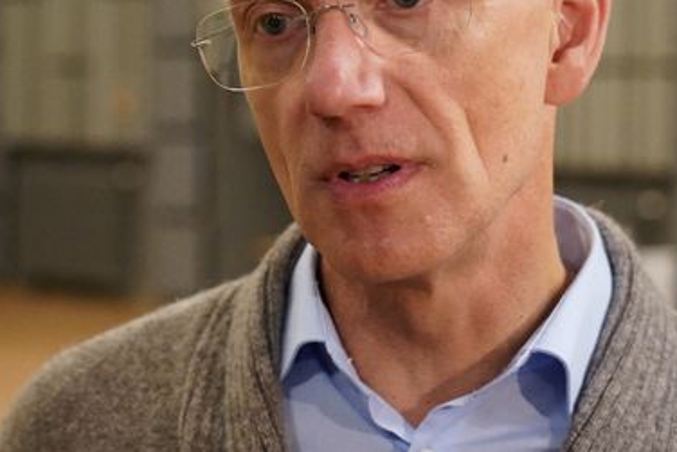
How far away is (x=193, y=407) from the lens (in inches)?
51.0

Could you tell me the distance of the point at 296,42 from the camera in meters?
1.21

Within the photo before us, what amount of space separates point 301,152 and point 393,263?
0.11 metres

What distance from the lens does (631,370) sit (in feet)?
4.04

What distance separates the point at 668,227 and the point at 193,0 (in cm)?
344

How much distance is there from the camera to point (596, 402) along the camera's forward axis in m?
1.21

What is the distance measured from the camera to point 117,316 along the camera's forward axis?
9664mm

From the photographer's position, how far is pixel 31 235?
35.4ft

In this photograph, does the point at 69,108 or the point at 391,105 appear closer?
the point at 391,105

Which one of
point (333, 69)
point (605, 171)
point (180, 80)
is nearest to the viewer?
point (333, 69)

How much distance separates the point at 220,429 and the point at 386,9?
37cm

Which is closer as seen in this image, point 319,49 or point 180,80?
point 319,49

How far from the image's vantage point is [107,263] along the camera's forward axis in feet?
34.1

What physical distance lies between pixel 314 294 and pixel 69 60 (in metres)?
9.43

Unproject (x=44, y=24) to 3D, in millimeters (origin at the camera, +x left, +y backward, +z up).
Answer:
(2026, -10609, 1389)

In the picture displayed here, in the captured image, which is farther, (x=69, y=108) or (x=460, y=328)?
(x=69, y=108)

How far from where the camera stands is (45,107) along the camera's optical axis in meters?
10.7

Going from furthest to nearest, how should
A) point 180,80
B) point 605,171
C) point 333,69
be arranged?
point 180,80 > point 605,171 > point 333,69

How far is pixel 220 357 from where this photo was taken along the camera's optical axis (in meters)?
1.33

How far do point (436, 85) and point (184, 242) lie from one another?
8.85m

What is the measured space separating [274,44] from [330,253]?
0.17 m

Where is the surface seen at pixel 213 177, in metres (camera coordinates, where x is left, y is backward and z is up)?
(0.79, -9.87, 0.31)

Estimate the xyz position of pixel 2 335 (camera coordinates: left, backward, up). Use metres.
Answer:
(1.92, -8.85, -0.63)
